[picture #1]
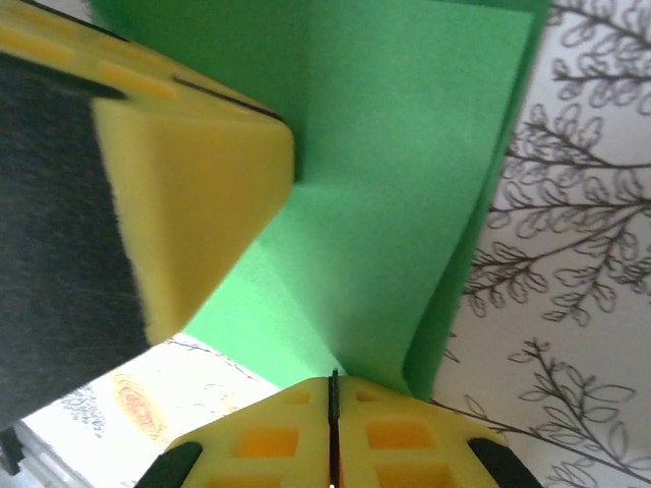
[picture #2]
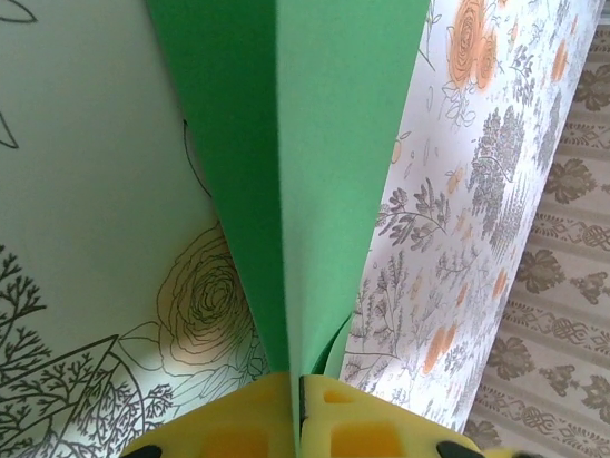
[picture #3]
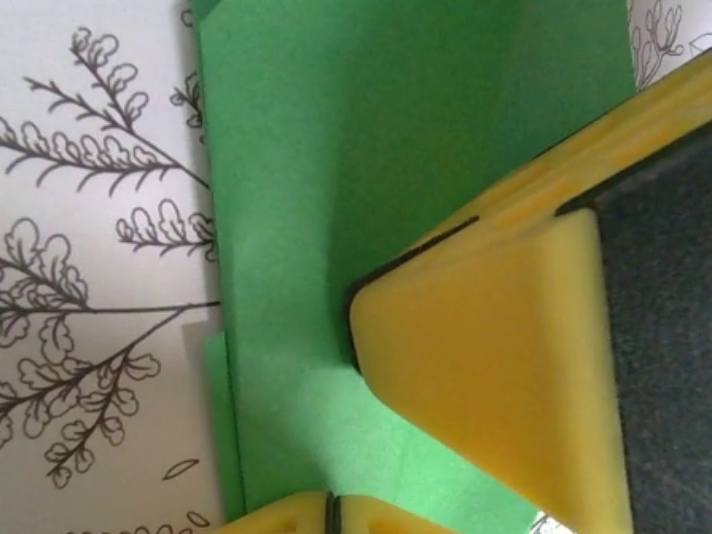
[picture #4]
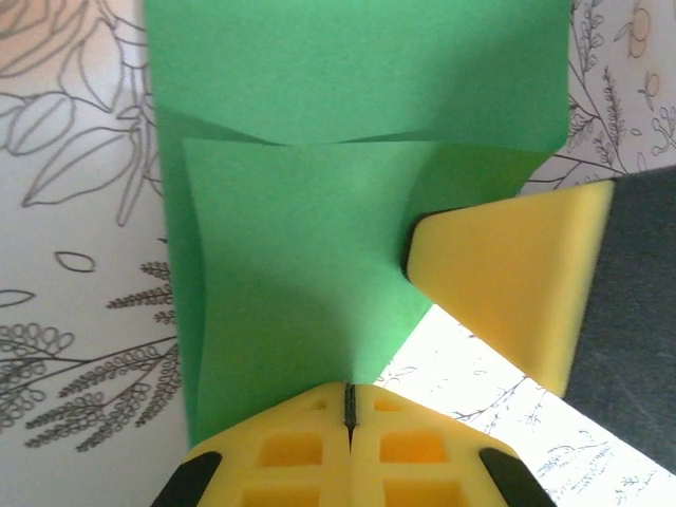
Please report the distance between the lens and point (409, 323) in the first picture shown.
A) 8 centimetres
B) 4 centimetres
A) 8 centimetres
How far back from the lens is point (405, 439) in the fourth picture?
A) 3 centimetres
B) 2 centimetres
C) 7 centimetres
C) 7 centimetres
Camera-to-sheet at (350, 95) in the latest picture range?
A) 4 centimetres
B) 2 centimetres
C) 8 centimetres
C) 8 centimetres
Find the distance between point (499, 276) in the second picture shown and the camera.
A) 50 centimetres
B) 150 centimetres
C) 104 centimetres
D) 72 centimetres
A) 50 centimetres
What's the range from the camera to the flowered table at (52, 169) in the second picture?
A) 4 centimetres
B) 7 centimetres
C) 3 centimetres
B) 7 centimetres
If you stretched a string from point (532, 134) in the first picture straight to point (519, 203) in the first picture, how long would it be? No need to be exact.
1 centimetre.
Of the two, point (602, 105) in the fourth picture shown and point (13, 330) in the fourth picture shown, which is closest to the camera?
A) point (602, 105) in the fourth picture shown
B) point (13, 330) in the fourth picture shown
B) point (13, 330) in the fourth picture shown
